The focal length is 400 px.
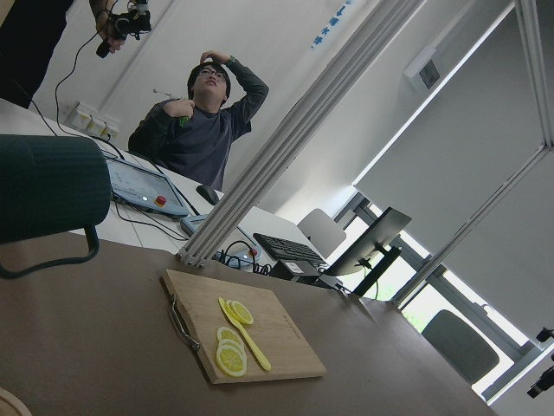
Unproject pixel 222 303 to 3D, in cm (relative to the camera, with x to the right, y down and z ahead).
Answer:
(-10.7, 18.3, 79.1)

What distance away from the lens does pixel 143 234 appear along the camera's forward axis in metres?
1.058

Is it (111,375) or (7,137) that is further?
(111,375)

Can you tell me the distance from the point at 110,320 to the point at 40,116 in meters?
0.902

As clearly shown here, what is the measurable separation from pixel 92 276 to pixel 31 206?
1.239 ft

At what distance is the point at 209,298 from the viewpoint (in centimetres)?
78.1

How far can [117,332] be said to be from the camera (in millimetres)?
575

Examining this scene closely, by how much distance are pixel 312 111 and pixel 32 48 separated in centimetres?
109.3

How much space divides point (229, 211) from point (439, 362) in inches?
46.11

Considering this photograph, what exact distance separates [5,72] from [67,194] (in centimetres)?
131.8

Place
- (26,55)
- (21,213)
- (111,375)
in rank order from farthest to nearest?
(26,55) → (111,375) → (21,213)

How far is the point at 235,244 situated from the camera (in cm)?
133.1

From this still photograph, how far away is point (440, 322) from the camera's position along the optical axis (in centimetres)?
254.8

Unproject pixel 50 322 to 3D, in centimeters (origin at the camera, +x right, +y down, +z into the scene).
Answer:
(-28.9, 14.3, 51.2)

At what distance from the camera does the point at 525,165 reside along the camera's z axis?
1605mm

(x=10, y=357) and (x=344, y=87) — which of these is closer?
(x=10, y=357)

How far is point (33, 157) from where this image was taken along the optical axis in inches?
11.51

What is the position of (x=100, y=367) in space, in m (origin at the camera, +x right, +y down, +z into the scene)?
(-0.224, 0.198, 0.509)

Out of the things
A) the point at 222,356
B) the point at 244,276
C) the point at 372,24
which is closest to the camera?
the point at 222,356

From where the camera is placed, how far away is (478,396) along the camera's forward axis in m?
1.521

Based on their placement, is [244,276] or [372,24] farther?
[244,276]

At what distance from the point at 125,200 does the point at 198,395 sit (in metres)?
0.673

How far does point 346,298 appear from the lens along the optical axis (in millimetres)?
1417
